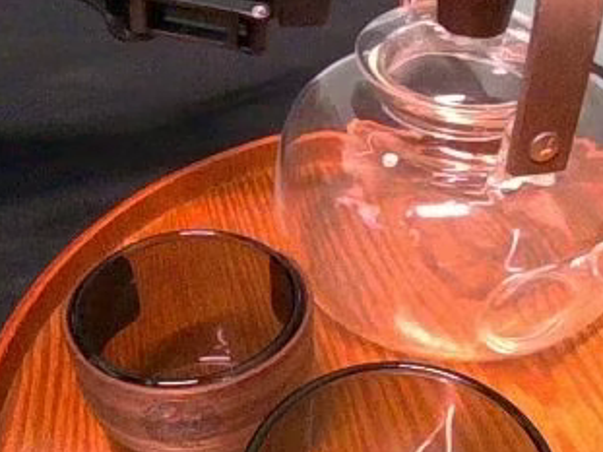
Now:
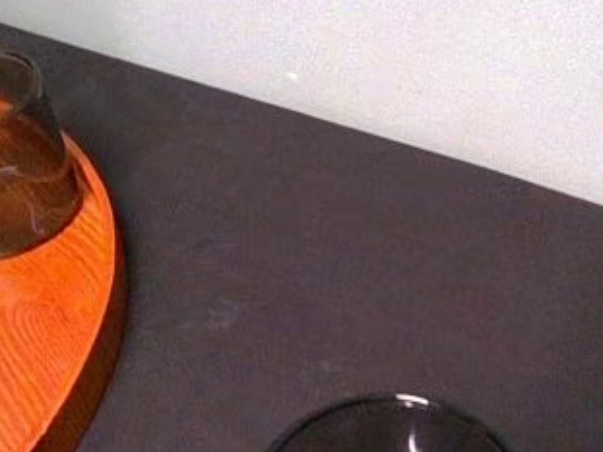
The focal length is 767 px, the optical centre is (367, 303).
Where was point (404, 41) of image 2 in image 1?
out of view
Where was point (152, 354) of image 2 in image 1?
out of view
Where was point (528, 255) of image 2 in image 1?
out of view
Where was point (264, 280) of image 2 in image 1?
out of view
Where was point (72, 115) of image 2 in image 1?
out of view
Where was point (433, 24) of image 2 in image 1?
out of view
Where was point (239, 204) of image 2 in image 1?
out of view
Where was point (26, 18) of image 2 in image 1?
out of view
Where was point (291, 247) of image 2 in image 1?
out of view
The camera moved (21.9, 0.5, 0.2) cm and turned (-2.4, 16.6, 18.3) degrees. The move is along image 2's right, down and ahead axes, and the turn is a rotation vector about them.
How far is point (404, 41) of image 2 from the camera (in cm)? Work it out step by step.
Match in image 1: out of view, so can't triangulate
Depth by eye: about 34.4 cm
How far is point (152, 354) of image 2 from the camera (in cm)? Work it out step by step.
Match in image 1: out of view, so can't triangulate
Depth by eye: about 27.4 cm
